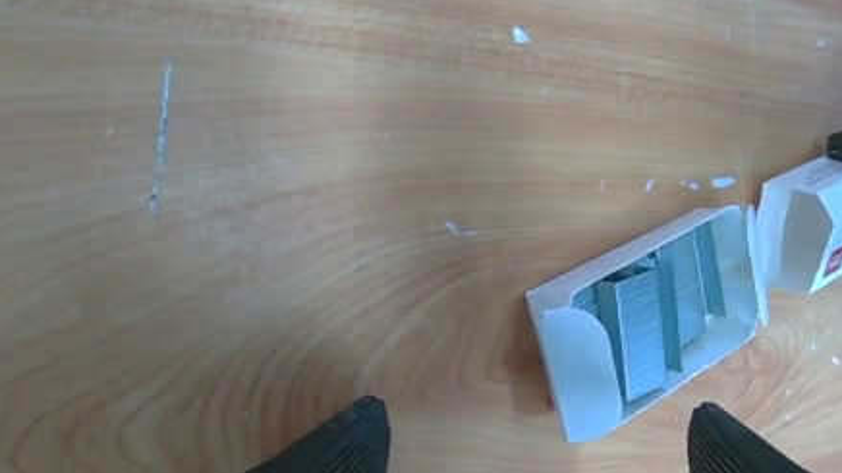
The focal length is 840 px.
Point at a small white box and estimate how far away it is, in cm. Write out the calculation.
Pixel: (839, 207)
Edge pixels: (701, 208), (758, 325)
Apparent size = √((758 − 701)² + (325 − 208)²) = 130 px
Real size ≈ 3.1 cm
Distance from the camera = focal length × real size / apparent size = 840 × 3.1 / 130 = 20.0 cm
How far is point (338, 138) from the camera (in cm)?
14.1
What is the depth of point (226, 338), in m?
0.134
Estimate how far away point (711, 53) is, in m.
0.198
